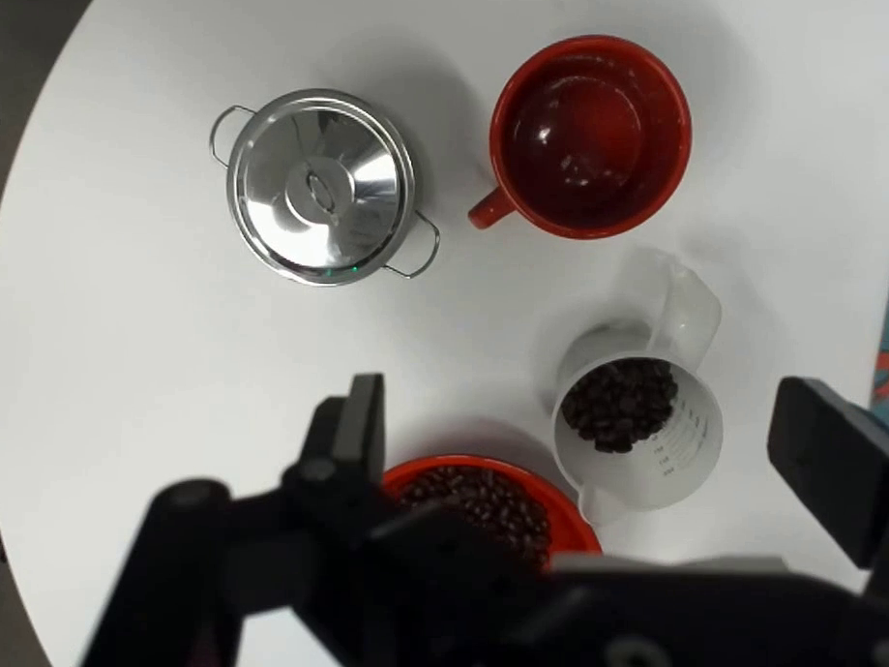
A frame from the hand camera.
Cropping slivers off the image's lower edge, which object is lost sooner, the handle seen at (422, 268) or the red cup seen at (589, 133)? The handle
Which is horizontally closer to the left edge of the image, the red cup or the handle? The handle
When handing tools across in bottom-to-top image order, which of the handle or the red cup passes over first? The handle
If a vertical crop line were drawn between the red cup and the handle, which side, right or left, should you keep to retain the handle? Left
